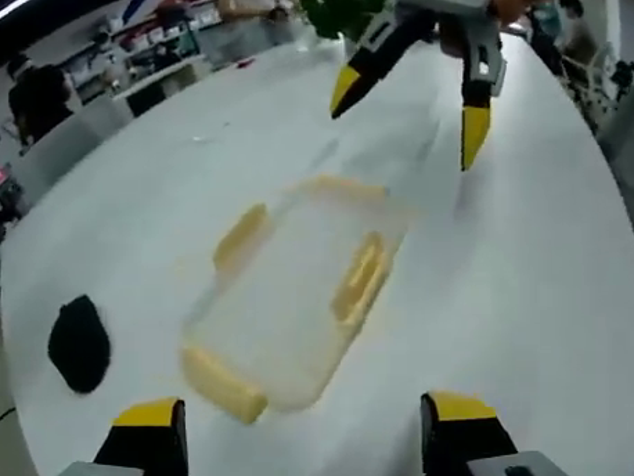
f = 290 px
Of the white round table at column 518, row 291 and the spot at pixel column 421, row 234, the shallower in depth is the white round table at column 518, row 291.
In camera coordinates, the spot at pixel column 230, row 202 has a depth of 29.1 centimetres.
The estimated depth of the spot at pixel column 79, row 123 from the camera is 67.5 centimetres.
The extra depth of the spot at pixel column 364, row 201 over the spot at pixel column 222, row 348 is 7.6 centimetres.
